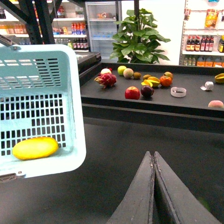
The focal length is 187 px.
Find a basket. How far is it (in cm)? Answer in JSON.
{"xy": [34, 84], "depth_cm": 53.6}
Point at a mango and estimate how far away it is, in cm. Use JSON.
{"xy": [35, 147], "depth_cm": 48.1}
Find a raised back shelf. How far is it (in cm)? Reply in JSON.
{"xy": [183, 100], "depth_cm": 114.0}
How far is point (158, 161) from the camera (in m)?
0.088
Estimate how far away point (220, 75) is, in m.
1.356
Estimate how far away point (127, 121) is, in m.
0.939
